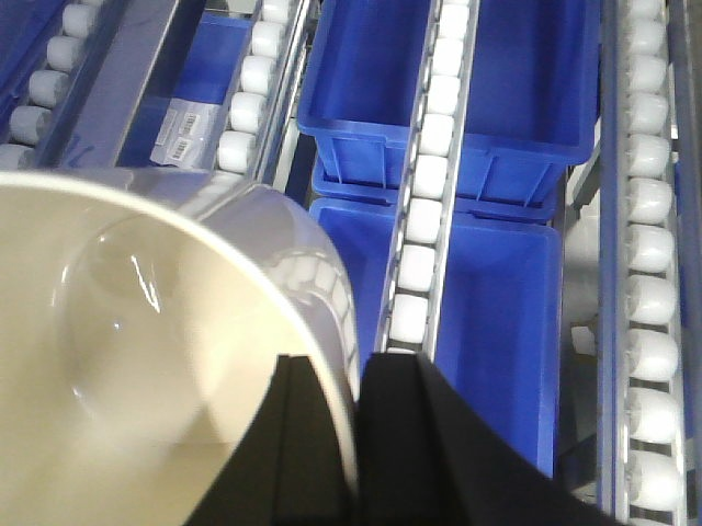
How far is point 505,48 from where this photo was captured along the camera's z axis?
0.89 metres

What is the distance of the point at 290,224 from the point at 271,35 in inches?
13.99

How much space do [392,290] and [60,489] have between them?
22.7 cm

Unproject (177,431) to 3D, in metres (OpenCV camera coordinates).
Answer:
(-0.054, 0.058, 0.170)

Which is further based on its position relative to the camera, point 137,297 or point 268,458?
point 137,297

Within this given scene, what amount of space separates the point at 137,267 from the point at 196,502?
7.0 cm

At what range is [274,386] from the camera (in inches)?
3.86

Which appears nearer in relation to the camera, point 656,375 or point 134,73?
point 656,375

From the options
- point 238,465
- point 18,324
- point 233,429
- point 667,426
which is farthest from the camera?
point 667,426

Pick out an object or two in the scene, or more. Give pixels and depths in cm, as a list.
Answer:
- white bin [143, 363]: 16.9 cm

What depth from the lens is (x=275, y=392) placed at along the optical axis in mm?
96

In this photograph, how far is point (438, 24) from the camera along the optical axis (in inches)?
17.07

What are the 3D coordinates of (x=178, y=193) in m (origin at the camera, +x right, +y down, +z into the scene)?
(-0.032, -0.010, 0.101)

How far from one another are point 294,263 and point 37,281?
84 millimetres

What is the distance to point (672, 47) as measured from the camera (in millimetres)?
421

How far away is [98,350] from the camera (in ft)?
0.54

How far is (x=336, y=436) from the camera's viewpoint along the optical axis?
8.7 cm

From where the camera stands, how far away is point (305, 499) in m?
0.07
